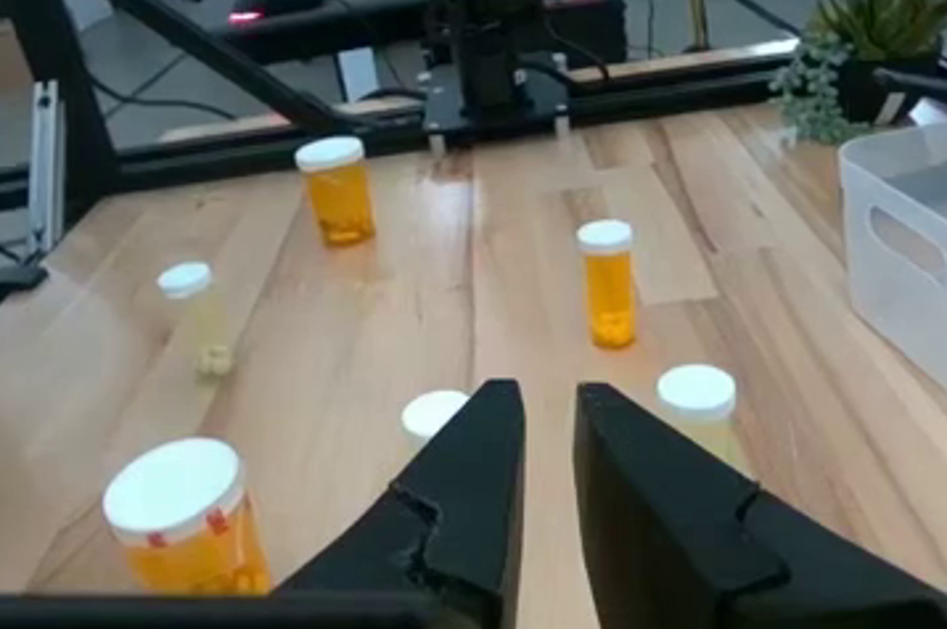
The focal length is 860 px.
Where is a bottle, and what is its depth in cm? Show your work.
Pixel: (183, 284)
Edges: (180, 265), (219, 374)
Apparent span = √((219 - 180)² + (374 - 265)²) = 116 px
Actual span ≈ 6.4 cm
Depth = focal length × actual span / apparent span = 860 × 6.4 / 116 = 47.4 cm
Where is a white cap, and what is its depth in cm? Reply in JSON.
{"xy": [183, 482], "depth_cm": 28.1}
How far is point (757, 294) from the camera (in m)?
0.459
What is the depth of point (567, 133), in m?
0.728
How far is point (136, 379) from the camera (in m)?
0.471
